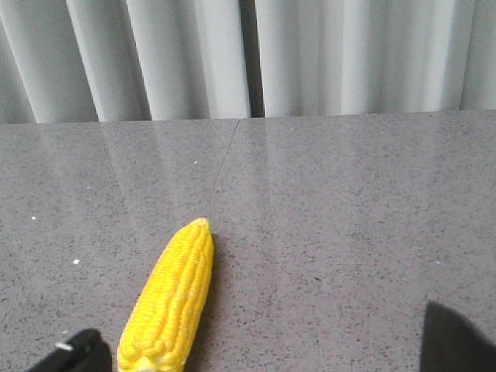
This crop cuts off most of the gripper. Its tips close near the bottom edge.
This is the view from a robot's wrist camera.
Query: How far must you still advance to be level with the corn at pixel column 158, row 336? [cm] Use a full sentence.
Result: In the pointing direction, the distance still to close between the jaws and the corn at pixel column 158, row 336 is 17.6 cm.
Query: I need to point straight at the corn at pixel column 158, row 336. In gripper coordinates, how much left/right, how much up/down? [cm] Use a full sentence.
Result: Aligning the claw with the corn at pixel column 158, row 336 in gripper coordinates takes 7.1 cm left and 10.9 cm down.
